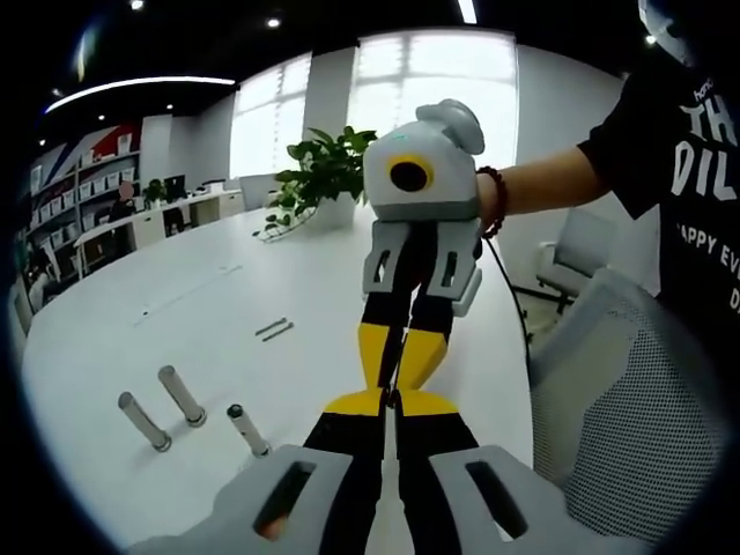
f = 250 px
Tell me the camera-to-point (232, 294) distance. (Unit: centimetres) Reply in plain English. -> Depth: 37.9 cm.
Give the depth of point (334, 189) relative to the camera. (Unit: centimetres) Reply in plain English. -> The camera is 71.9 cm from point (334, 189).
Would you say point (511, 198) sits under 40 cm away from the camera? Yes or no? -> yes
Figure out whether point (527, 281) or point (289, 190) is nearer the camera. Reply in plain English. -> Point (289, 190) is closer to the camera.
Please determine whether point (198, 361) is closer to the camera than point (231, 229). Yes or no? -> yes
